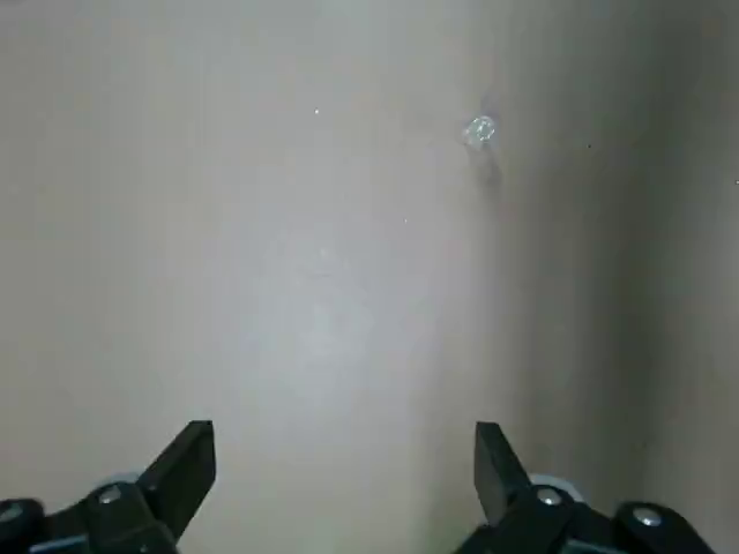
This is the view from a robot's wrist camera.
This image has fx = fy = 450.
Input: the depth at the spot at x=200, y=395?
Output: 25.5in
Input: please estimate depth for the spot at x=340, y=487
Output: 25.7in
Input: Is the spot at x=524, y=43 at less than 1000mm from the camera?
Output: yes
